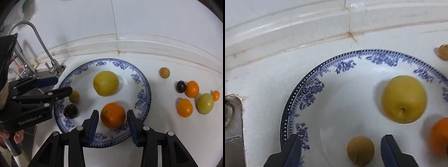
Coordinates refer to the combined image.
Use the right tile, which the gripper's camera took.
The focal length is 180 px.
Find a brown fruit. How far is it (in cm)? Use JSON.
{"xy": [360, 151], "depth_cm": 15.1}
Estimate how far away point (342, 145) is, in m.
0.174
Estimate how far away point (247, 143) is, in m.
0.178
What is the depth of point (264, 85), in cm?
22.7
